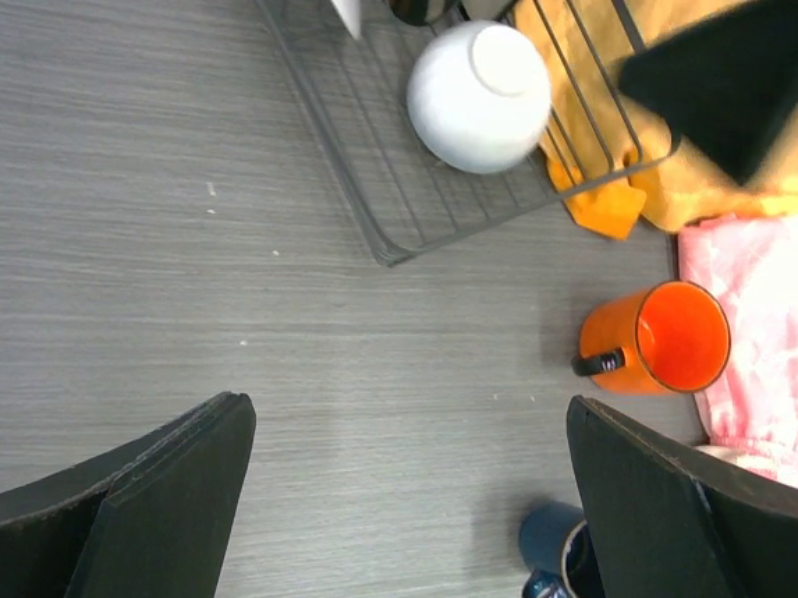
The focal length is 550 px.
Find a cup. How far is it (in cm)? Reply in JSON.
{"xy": [554, 537], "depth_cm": 38.7}
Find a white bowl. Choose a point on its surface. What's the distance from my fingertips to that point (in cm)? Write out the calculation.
Where the fingertips would meet: at (409, 404), depth ≈ 14.9 cm
White bowl: at (478, 84), depth ≈ 39.2 cm
Forward = object depth − fingertip depth = 39.2 − 14.9 = 24.3 cm
Right of the fingertips ≈ 4.4 cm
Down from the fingertips ≈ -20.0 cm
Total distance = √(forward² + right² + down²) = √(24.3² + 4.4² + (-20.0)²) = 31.8 cm
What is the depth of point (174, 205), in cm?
40.1
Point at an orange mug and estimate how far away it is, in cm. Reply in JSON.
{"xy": [658, 340], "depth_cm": 48.5}
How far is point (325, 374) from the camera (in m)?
0.417
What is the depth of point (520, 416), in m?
0.458
